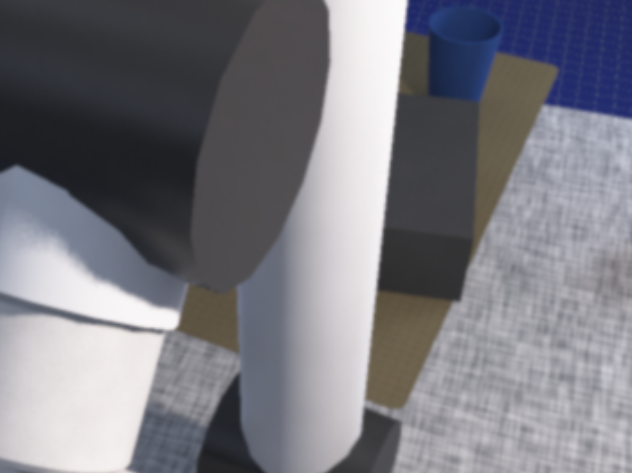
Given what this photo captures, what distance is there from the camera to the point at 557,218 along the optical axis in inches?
42.61

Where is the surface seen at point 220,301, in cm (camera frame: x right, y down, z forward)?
(-9.1, 6.2, 96.6)

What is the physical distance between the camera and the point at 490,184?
3.670ft

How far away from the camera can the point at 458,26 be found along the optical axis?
1.192m

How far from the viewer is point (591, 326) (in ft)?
3.178

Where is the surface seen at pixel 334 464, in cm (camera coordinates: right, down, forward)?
(1.1, 14.7, 65.7)

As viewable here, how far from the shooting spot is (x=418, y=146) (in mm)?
1026

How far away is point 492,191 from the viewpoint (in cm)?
111.0

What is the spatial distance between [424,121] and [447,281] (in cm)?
18.6

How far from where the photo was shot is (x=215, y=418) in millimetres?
680

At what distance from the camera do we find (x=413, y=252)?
0.948 meters

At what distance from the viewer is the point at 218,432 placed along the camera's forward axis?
67.5 centimetres

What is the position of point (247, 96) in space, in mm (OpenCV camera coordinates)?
(-20, -41, 294)
